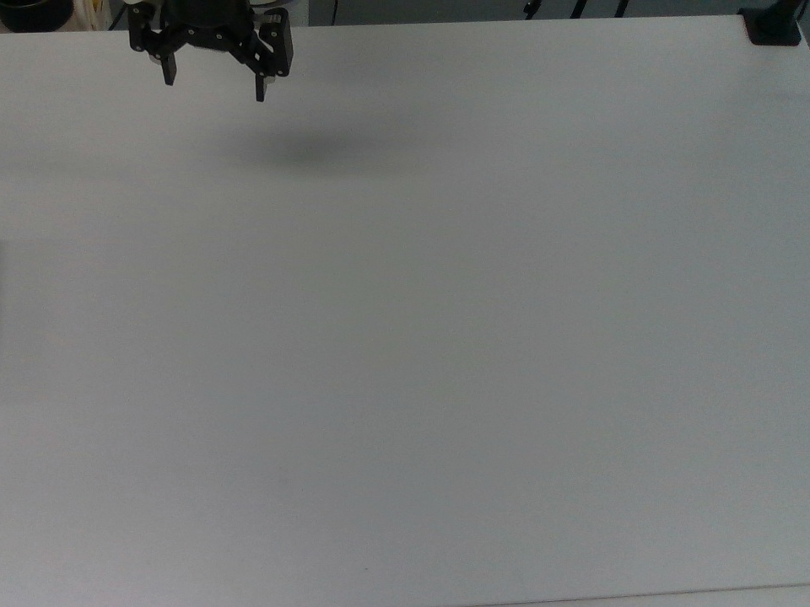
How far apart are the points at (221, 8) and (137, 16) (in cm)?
9.6
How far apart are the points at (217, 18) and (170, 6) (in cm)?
4.0
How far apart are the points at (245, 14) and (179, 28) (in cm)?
6.7
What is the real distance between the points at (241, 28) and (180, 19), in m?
0.057
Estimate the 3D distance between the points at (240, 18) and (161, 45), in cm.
9.1
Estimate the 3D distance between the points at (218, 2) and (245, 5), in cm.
3.6
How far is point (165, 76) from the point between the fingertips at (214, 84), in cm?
4.9
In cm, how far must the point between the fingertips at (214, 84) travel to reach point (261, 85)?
5.5
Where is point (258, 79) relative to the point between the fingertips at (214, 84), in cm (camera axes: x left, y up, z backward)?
-4.7, -0.5, 3.4
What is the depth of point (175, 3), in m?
0.628
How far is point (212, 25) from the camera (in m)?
0.641
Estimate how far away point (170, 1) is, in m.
0.630
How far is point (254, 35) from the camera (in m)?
0.707
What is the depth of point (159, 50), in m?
0.712
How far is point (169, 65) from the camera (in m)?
0.739
